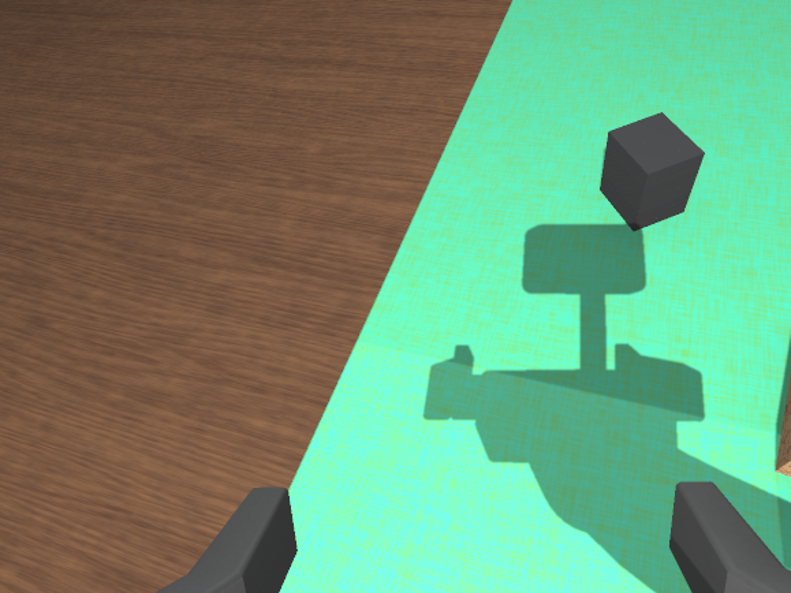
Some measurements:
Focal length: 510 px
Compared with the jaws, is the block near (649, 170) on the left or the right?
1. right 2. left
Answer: 1.
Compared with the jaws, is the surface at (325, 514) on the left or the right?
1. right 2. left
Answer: 2.
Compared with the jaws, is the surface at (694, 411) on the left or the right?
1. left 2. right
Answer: 2.
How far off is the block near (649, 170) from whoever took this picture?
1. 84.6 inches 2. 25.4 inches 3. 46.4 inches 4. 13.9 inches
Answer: 4.
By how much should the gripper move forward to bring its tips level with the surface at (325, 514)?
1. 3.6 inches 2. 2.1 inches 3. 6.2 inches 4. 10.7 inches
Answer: 3.
